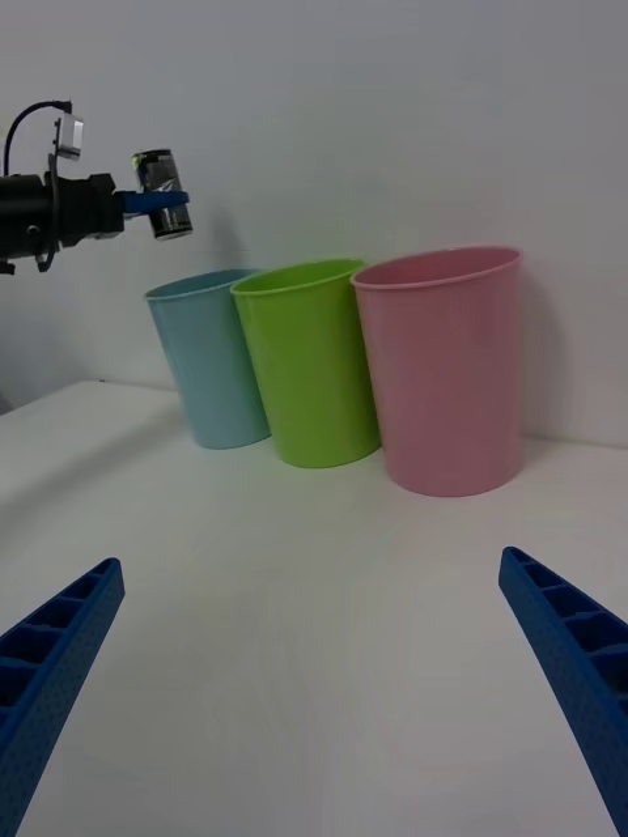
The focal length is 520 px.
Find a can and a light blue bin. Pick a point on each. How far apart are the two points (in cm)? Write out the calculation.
Can: pixel (158, 171), depth ~ 56.1 cm
Light blue bin: pixel (212, 355), depth ~ 62.0 cm
Offset in the image plane ~ 20.0 cm
Depth offset = 62.0 - 56.1 = 5.9 cm
Distance = sqrt(offset in the image plane**2 + depth offset**2) = sqrt(20.0**2 + 5.9**2) = 20.9 cm
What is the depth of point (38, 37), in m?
0.730
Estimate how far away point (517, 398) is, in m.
0.474
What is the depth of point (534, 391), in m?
0.546
